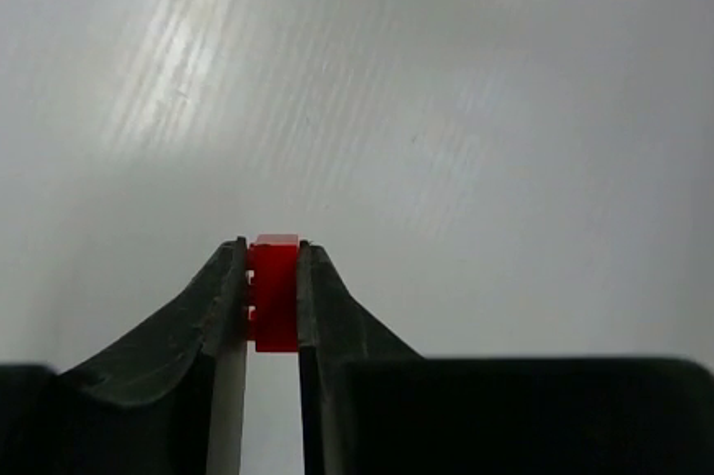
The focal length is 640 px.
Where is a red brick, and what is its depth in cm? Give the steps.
Position in the image: (275, 307)
Edges: (274, 236), (274, 351)
Apparent span = 351 - 236 = 115 px
Real span ≈ 2.3 cm
Depth = focal length · real span / apparent span = 640 · 2.3 / 115 = 12.8 cm
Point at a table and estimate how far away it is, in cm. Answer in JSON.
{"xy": [100, 31], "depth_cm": 24.8}
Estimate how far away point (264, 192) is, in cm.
26.3
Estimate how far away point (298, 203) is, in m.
0.266
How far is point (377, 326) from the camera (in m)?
0.094
